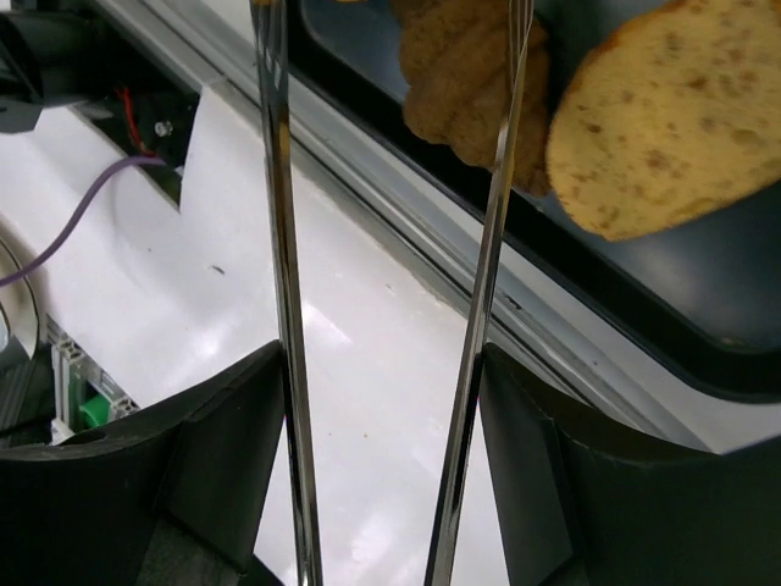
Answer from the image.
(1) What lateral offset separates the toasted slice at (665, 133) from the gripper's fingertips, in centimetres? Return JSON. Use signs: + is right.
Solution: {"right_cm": 11.2}
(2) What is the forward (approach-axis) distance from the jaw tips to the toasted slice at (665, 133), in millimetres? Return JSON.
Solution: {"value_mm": 90}
